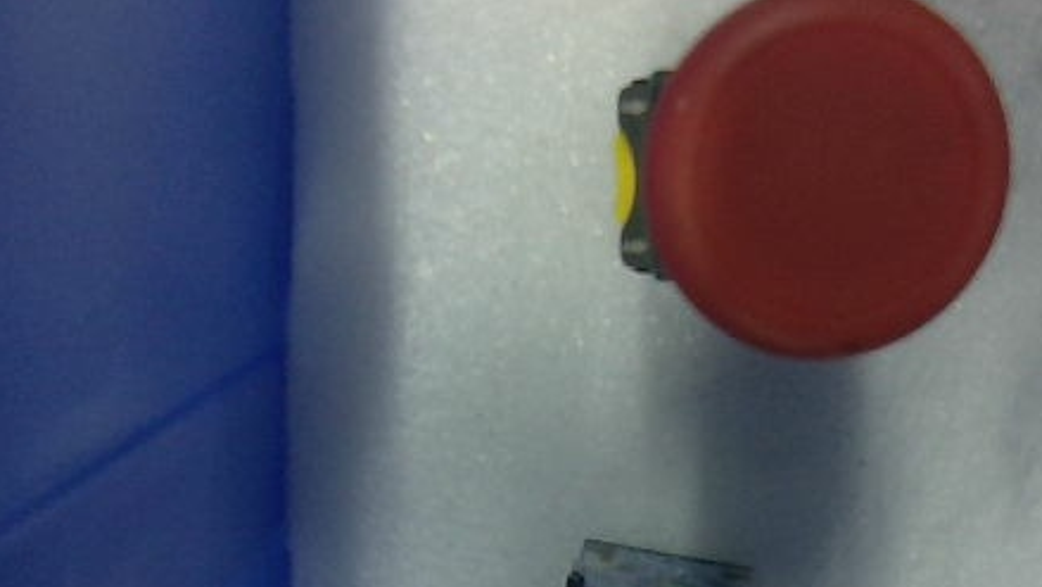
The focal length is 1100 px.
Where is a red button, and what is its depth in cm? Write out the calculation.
Pixel: (827, 155)
Endpoints: (646, 168), (1007, 168)
Span in pixels = 1007 - 646 = 361 px
Physical span ≈ 3.7 cm
Distance from the camera = focal length × physical span / span in pixels = 1100 × 3.7 / 361 = 11.3 cm
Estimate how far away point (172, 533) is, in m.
0.149
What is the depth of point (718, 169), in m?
0.111
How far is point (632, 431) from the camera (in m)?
0.197
